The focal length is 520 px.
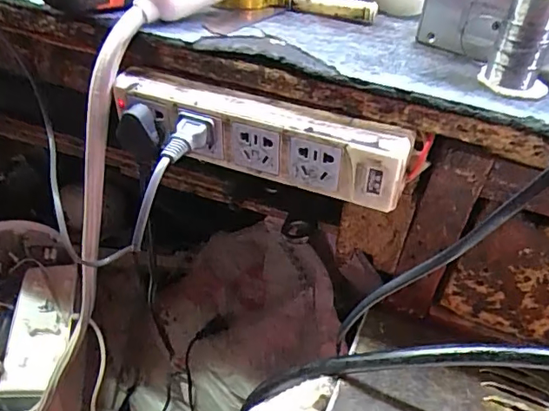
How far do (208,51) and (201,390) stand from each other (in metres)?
0.570

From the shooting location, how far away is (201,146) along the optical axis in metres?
0.351

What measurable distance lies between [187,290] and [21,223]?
31.8 centimetres

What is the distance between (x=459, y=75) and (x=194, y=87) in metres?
0.175

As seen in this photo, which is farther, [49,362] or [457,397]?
[49,362]

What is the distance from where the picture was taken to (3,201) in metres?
1.178

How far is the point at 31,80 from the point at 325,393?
0.350 m

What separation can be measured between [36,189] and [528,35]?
1134mm

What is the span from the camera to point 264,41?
0.346m

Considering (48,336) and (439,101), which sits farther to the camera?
(48,336)

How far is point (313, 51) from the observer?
1.104ft

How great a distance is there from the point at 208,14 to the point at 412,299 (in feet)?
0.901

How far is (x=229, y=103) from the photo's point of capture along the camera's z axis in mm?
344

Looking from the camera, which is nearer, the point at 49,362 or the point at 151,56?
the point at 151,56

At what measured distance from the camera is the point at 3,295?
867 millimetres

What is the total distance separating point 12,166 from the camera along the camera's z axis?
46.65 inches

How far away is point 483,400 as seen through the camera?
0.310 metres

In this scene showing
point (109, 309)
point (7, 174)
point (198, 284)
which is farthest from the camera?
point (7, 174)

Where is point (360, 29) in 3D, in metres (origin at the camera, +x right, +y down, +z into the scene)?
(0.064, -0.131, 0.384)

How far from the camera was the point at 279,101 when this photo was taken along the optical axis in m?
0.340

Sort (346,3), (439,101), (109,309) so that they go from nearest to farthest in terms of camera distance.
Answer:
1. (439,101)
2. (346,3)
3. (109,309)

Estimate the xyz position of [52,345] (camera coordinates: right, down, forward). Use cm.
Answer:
(-33.0, 20.8, 76.6)

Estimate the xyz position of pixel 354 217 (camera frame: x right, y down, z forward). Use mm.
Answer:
(62, 9, 397)
